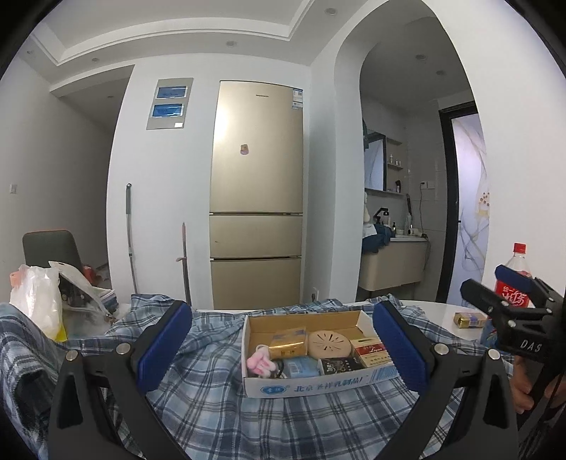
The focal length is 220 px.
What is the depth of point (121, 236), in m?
1.387
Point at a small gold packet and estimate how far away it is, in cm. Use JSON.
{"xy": [289, 342], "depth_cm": 28.6}
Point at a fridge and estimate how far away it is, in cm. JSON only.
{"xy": [256, 178], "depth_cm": 115.2}
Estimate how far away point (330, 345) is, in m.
0.325
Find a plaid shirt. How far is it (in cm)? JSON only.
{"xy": [201, 401], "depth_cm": 20.7}
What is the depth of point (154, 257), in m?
1.491
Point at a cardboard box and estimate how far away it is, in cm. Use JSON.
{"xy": [354, 325], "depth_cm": 42.4}
